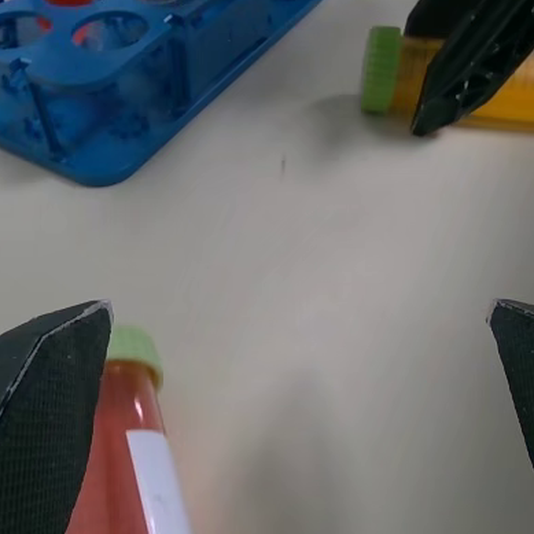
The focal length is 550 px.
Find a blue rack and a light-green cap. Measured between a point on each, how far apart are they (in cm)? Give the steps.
Blue rack: at (84, 88), depth ≈ 18.1 cm
Light-green cap: at (383, 40), depth ≈ 21.5 cm
Gap across the image ≈ 11.2 cm
Depth gap = 21.5 - 18.1 = 3.4 cm
Straight-line distance = √(gap across the image² + depth gap²) = √(11.2² + 3.4²) = 11.7 cm
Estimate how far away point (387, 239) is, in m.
0.190
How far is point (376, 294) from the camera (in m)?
0.175
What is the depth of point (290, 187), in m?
0.209
